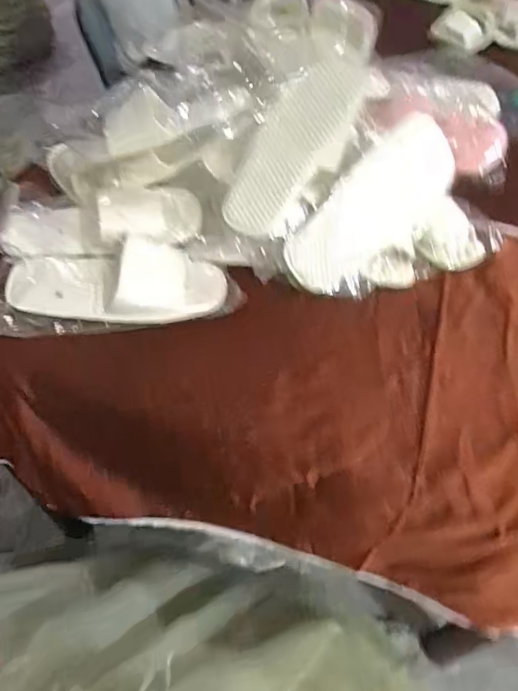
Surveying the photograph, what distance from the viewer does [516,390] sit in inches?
24.33

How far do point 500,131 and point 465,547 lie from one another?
685 mm

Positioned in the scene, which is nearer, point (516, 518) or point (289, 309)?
point (516, 518)

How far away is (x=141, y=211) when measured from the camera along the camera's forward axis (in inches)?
27.50

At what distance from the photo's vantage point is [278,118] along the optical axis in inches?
26.44

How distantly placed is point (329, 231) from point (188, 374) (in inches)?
9.89

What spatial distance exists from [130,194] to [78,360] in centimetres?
24.9

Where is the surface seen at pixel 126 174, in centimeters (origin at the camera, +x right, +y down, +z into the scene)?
(-18.3, -23.6, 70.4)

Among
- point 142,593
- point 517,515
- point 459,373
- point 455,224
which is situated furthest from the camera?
point 455,224

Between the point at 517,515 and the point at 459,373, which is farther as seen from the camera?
the point at 459,373

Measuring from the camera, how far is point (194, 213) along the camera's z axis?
2.296 feet

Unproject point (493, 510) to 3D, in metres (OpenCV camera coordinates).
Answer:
(0.237, 0.167, 0.516)

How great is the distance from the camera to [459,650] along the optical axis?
104.3 centimetres

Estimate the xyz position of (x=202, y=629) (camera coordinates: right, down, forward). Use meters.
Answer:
(-0.064, 0.321, 0.576)

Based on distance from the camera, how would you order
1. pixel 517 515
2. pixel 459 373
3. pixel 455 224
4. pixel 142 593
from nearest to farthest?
pixel 517 515
pixel 142 593
pixel 459 373
pixel 455 224

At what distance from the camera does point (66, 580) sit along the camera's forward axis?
0.536 meters

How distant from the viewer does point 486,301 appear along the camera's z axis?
69.8cm

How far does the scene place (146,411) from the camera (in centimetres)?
62.7

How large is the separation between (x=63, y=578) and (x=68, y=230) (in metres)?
0.436

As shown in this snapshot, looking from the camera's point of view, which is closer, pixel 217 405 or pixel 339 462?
pixel 339 462

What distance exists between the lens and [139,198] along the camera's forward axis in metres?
0.708

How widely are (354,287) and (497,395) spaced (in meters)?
0.217

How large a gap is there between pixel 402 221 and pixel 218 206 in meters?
0.249
